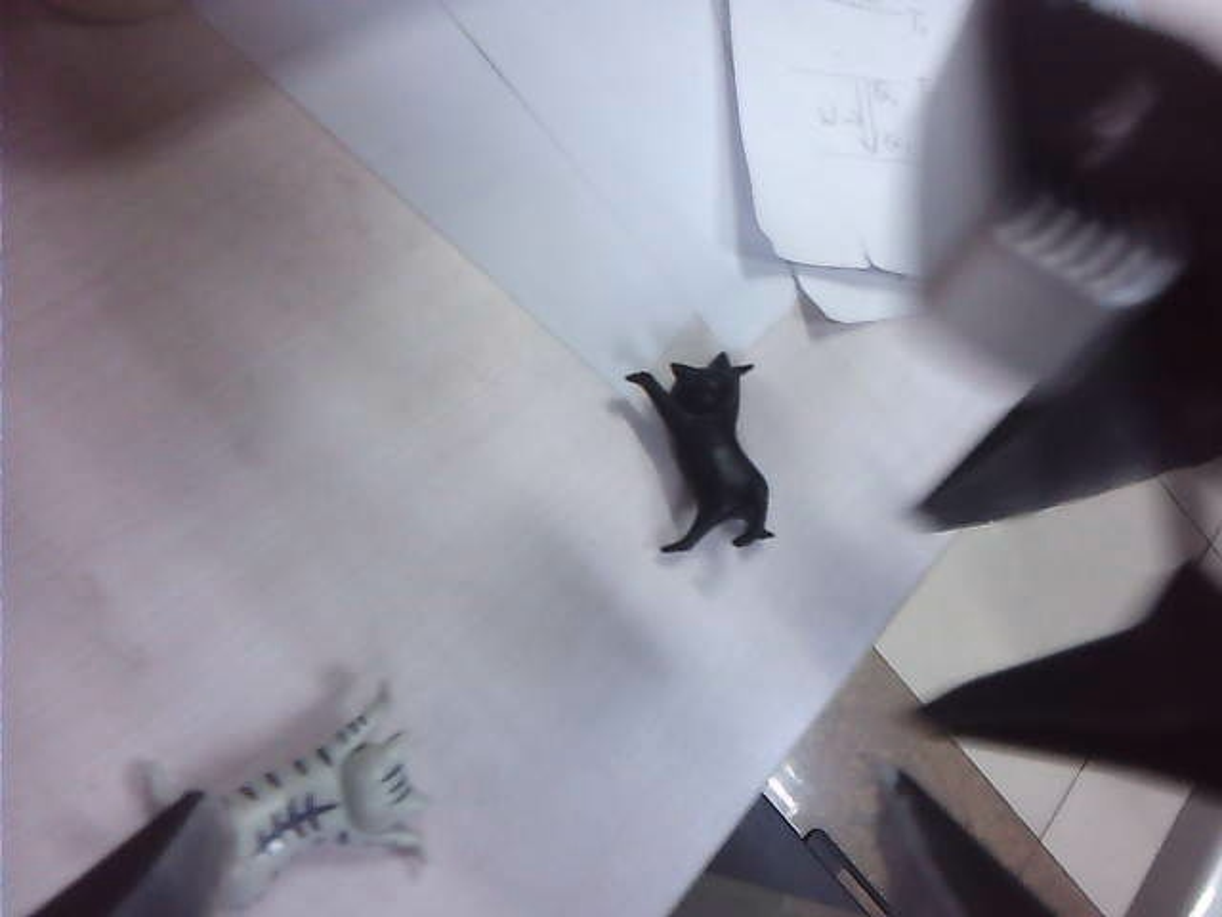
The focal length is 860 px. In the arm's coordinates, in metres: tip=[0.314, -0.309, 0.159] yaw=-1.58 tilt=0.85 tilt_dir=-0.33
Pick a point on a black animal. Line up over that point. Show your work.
Black animal: pixel (697, 409)
Spot straight below the gripper: (407, 754)
Offset right in the image ≈ 0.073 m
Offset up in the image ≈ 0.096 m
Image right, in the arm's axes = (cos(yaw), sin(yaw)) = (cos(-1.58), sin(-1.58)) = (-0.009, -1.000)
Image up, in the arm's axes = (-sin(yaw), cos(yaw)) = (1.000, -0.009)
Move = offset right * image right + offset up * image up = 0.073 * (-0.009, -1.000) + 0.096 * (1.000, -0.009) = (0.095, -0.074) m
New position = tip + move = (0.314, -0.309) + (0.095, -0.074) = (0.409, -0.383) m
Distance to move = sqrt(0.095^2 + (-0.074)^2) = 0.120 m
Lined up before moving (within 0.02 m)? 0.120 >= 0.02, so no
